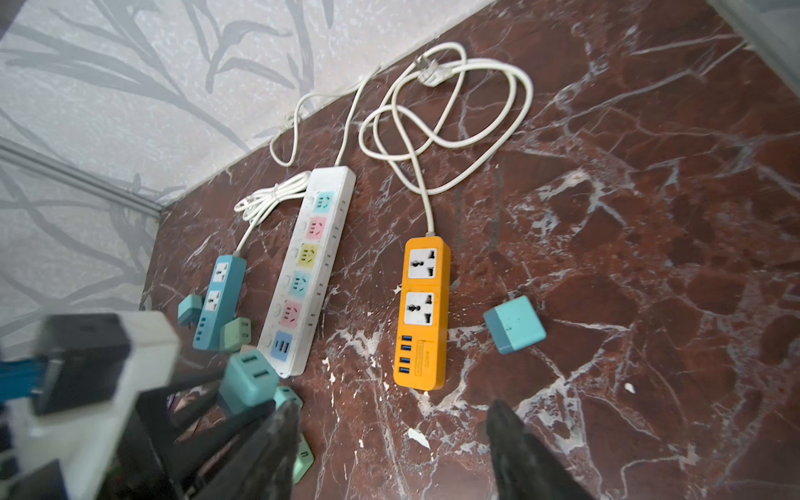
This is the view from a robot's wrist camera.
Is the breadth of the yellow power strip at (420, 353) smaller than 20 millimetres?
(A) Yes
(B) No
B
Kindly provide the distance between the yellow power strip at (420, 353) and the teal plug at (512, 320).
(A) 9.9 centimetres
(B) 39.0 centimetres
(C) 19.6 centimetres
A
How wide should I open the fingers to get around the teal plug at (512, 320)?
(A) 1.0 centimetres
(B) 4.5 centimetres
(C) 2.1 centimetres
B
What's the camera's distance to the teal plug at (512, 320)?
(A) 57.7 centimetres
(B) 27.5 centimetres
B
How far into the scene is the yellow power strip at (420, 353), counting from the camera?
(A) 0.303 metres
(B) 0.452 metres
A
